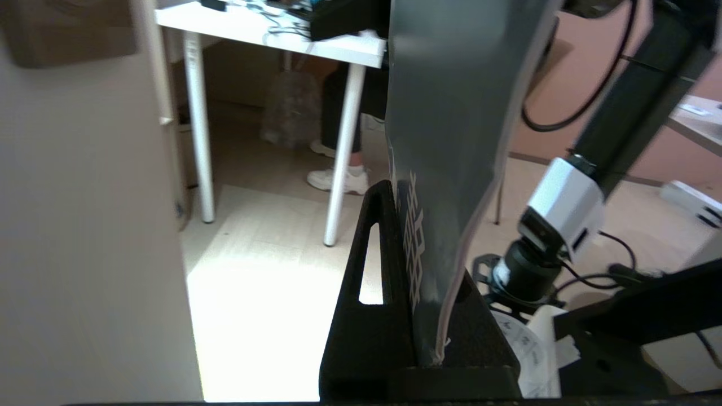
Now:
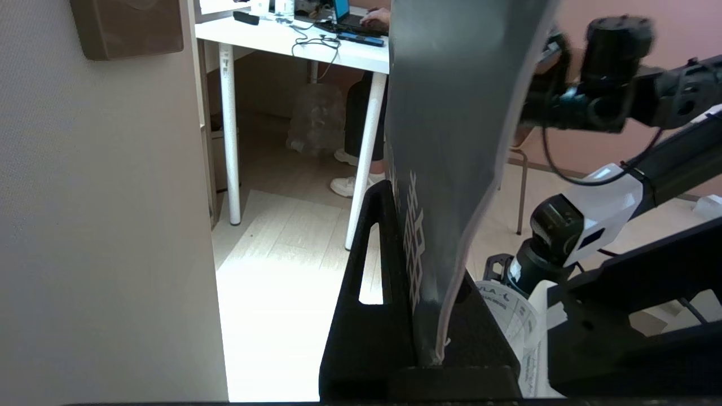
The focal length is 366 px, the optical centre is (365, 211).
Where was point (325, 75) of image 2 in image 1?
[299, 65]
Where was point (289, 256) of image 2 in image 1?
[266, 253]
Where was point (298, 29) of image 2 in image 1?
[269, 16]
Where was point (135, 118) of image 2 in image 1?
[84, 133]
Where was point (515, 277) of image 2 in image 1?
[503, 280]
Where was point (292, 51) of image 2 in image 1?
[263, 40]
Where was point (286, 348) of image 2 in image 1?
[266, 351]
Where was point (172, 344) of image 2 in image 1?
[143, 371]
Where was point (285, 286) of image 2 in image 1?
[263, 286]
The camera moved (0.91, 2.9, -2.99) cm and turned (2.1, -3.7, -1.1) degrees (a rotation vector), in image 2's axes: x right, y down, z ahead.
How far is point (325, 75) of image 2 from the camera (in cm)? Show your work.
Match in image 1: (299, 65)
Lens distortion: small
Without the rotation = (299, 65) rotated by (-2.1, 3.7, 1.1) degrees = (327, 81)
Parallax in y = 81 - 75 = 6 px, too small to triangulate
Depth ≈ 189.3 cm
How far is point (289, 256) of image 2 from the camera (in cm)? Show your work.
Match in image 1: (266, 253)
Lens distortion: small
Without the rotation = (266, 253) rotated by (-2.1, 3.7, 1.1) degrees = (290, 264)
Parallax in y = 264 - 256 = 8 px, too small to triangulate
Depth ≈ 136.8 cm
